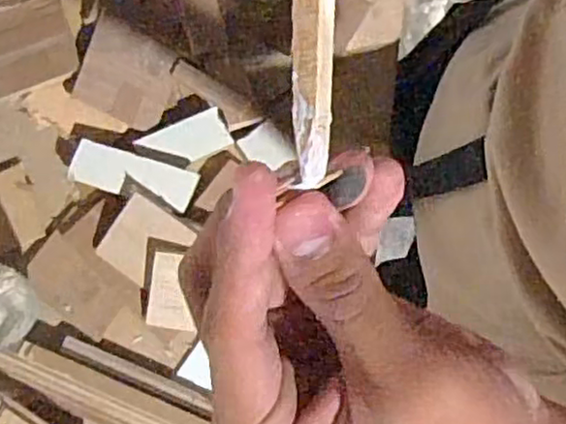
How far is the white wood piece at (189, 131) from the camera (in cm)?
60.5
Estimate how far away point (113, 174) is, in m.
0.583
